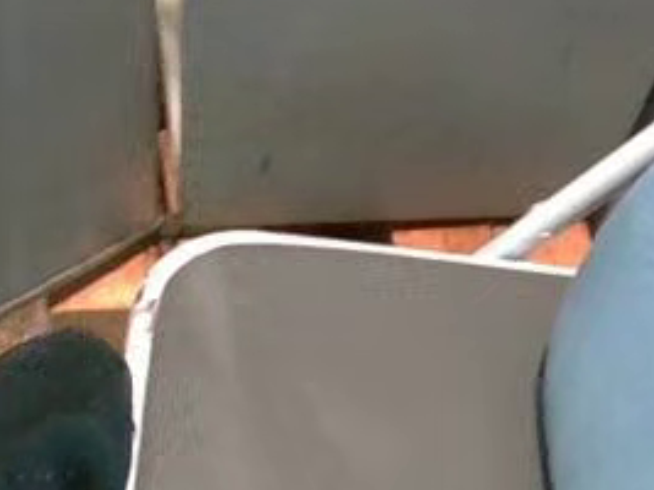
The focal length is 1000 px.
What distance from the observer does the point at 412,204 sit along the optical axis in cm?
87.5

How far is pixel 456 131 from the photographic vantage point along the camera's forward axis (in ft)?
2.713

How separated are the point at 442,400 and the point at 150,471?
0.153 m

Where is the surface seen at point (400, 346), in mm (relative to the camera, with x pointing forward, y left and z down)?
(527, -41, 55)

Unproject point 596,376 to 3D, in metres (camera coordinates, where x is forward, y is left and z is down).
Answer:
(0.446, -0.125, 0.061)

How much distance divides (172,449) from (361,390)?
0.102 m

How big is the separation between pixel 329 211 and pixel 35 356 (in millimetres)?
775

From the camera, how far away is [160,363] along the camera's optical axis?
0.499 metres

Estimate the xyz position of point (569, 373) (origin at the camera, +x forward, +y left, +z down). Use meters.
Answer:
(0.467, -0.118, 0.062)

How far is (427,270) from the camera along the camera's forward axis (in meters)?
0.575

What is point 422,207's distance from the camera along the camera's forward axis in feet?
2.882

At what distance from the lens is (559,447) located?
459 mm

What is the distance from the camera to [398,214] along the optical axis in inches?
34.59

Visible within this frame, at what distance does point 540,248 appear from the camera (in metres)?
0.609

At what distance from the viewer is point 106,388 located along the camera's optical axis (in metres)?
0.095

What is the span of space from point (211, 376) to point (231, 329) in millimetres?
33
